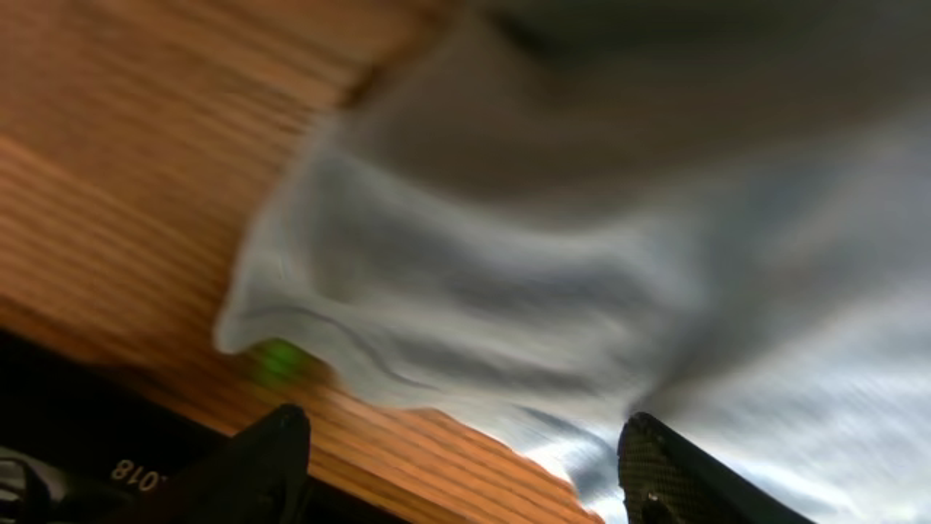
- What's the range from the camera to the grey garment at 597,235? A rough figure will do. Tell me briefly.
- It's about 3 inches away.
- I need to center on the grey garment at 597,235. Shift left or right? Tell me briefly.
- Right, that's it.
